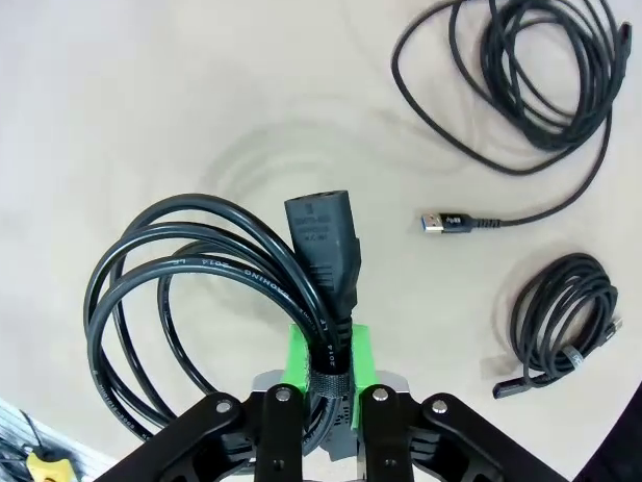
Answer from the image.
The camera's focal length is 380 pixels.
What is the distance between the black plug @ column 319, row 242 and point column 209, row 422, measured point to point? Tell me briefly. Looks like 2.6 inches.
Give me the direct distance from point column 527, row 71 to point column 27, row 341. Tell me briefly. About 18.3 inches.
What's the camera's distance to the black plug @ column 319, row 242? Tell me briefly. About 4.9 inches from the camera.
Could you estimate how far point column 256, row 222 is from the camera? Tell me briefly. I'd say 5.0 inches.
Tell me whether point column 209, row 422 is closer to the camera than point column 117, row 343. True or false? true
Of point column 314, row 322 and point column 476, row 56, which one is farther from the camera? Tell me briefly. Probably point column 476, row 56.
